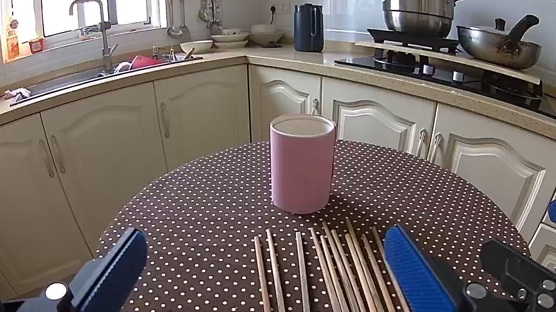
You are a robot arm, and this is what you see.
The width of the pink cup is 79 mm.
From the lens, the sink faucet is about 941 mm away.
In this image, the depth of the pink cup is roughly 334 mm.
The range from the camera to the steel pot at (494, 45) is 607 mm.
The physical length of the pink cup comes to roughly 135 mm.
